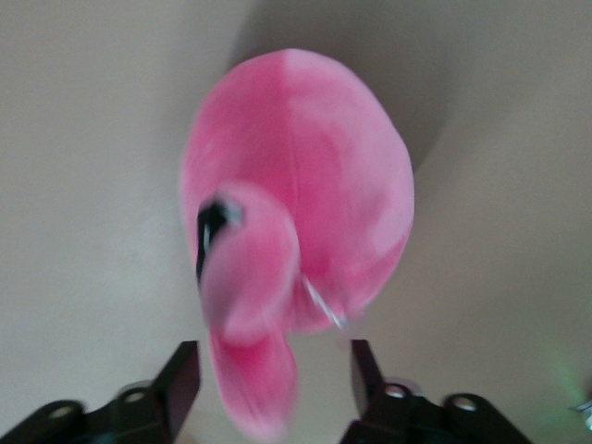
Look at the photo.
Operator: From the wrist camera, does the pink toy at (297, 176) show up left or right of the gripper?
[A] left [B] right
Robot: B
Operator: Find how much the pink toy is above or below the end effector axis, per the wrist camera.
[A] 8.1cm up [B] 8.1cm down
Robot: A
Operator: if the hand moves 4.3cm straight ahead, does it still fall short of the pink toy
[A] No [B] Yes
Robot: A
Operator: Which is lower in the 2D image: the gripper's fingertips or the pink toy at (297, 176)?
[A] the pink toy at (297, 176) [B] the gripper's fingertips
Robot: B
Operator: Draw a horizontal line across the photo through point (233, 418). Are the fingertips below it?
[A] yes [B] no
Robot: B
